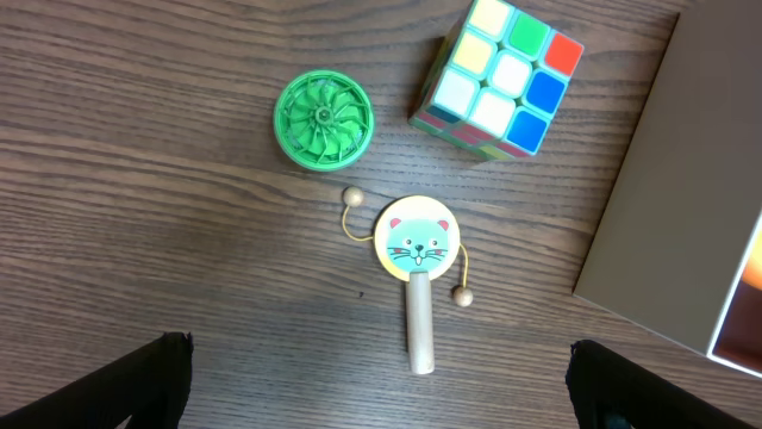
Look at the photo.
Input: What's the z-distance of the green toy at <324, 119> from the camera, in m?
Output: 0.197 m
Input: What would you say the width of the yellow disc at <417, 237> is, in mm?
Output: 50 mm
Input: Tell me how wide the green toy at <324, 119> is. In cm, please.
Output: 5.1 cm
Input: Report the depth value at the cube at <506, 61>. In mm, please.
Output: 173 mm
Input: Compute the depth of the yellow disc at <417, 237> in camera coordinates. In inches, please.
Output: 8.8 in
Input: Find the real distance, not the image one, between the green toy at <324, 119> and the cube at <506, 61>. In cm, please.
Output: 9.1 cm
